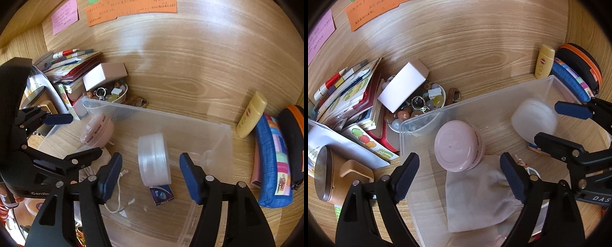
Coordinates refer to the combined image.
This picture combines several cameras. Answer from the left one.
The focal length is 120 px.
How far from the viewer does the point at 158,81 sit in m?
0.242

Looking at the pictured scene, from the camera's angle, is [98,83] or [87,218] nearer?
[87,218]

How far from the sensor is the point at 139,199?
0.147m

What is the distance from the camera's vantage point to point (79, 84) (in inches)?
8.48

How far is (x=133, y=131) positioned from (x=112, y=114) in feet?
0.158

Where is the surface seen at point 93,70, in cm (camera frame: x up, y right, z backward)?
(10.9, -10.9, -19.1)

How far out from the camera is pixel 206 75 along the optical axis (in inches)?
7.59

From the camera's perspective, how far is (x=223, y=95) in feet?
0.670

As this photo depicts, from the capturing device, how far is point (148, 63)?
0.717ft

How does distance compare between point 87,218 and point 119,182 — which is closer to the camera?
point 87,218

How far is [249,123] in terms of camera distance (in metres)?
0.166

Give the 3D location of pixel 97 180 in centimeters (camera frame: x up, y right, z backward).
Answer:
(-3.8, -3.7, -7.2)

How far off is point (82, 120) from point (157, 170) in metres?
0.244

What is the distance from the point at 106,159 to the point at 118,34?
243 millimetres

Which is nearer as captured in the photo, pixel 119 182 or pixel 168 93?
pixel 119 182

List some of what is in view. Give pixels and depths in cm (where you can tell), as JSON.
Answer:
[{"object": "pink jar", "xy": [97, 131], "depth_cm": 15.9}, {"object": "yellow bottle", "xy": [251, 114]}, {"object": "blue pencil case", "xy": [274, 161]}, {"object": "translucent white jar", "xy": [154, 160], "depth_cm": 12.6}, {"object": "small blue box", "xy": [161, 194], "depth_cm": 14.0}, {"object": "bin", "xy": [152, 112], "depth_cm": 15.5}]

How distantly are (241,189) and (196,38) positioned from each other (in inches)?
8.61

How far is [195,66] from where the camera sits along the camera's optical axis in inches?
7.47
